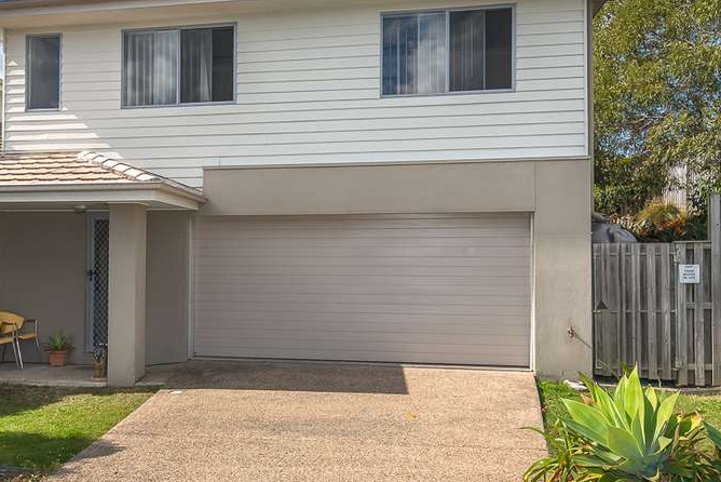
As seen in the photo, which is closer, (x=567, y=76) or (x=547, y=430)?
(x=547, y=430)

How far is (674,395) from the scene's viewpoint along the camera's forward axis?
205 inches

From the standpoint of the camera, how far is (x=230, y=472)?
654 cm

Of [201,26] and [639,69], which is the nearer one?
[201,26]

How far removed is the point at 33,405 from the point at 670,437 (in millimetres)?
6911

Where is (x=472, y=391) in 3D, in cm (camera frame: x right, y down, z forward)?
(133, 186, 988)

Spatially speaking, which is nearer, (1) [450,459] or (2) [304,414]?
(1) [450,459]

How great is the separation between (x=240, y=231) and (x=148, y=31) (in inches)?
136

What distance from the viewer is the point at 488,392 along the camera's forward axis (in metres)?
9.84

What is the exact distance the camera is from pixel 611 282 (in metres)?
10.9

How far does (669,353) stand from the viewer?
10.8 metres

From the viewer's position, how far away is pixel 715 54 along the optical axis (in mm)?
17153

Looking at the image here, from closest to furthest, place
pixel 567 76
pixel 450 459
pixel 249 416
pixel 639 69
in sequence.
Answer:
pixel 450 459 → pixel 249 416 → pixel 567 76 → pixel 639 69

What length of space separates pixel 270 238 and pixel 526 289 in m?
3.84

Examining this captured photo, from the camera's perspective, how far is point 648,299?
1083 centimetres

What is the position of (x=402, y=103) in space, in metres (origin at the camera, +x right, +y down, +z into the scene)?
(0.56, -2.02, 10.99)

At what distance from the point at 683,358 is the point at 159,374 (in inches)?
279

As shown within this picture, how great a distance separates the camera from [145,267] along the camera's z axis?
36.0ft

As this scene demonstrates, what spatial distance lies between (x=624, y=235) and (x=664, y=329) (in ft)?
14.1

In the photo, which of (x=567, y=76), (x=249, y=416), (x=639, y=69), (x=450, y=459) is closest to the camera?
(x=450, y=459)

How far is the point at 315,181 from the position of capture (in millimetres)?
11101

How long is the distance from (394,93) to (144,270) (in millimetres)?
4478

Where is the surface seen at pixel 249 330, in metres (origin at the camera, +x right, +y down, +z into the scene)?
(-1.78, 1.38, 11.77)
